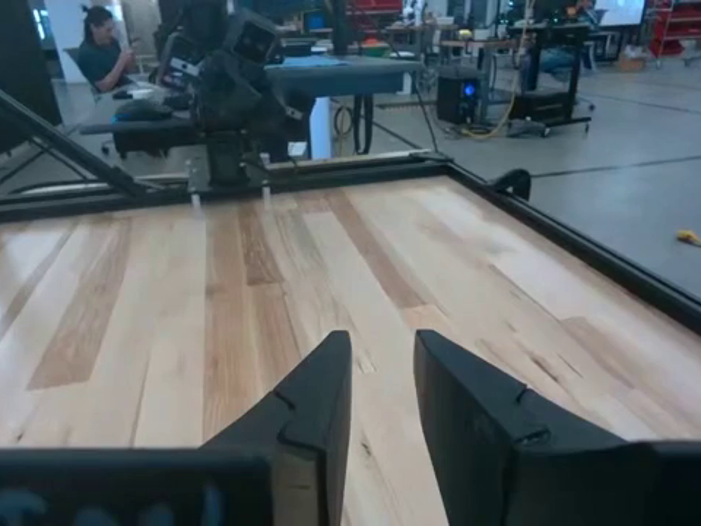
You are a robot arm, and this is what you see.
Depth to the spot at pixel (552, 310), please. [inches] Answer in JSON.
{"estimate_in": 17.3}

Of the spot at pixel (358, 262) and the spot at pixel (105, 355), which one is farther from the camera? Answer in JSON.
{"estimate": "spot at pixel (358, 262)"}

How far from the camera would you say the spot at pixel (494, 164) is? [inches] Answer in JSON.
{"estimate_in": 135.1}

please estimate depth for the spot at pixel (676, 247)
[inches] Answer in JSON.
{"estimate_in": 93.3}

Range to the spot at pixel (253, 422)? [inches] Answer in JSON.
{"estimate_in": 2.5}

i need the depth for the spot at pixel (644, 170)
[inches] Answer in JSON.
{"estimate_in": 135.1}

